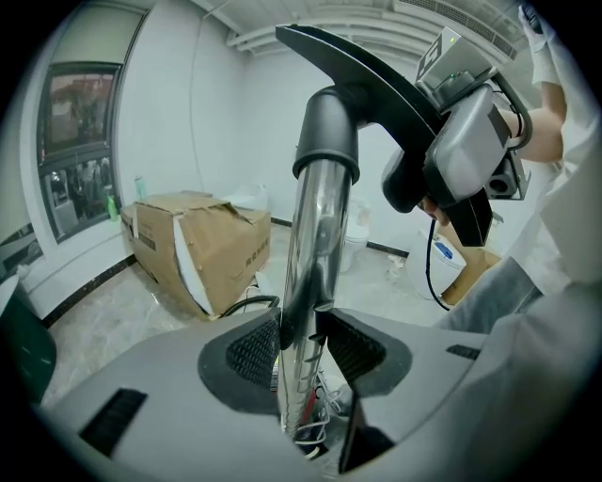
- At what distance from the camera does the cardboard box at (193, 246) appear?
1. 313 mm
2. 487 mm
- 2. 487 mm
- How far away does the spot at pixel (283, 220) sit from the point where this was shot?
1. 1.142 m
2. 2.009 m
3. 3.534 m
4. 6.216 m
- 2. 2.009 m
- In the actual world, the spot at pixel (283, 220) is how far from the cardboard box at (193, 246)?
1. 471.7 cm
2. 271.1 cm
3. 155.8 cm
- 3. 155.8 cm
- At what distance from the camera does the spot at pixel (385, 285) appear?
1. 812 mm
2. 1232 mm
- 2. 1232 mm
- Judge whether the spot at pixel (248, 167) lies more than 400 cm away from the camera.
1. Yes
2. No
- 2. No
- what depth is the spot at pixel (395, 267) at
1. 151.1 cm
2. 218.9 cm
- 1. 151.1 cm
